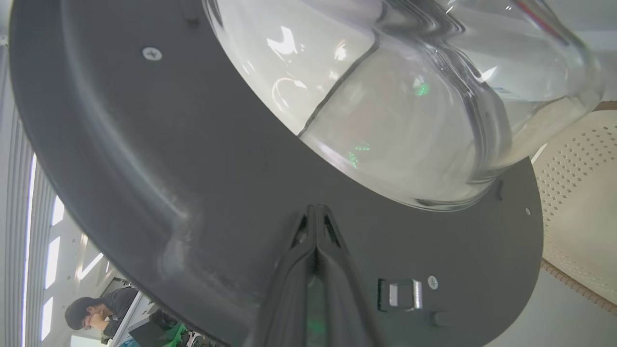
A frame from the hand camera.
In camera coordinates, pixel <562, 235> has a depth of 384 millimeters.
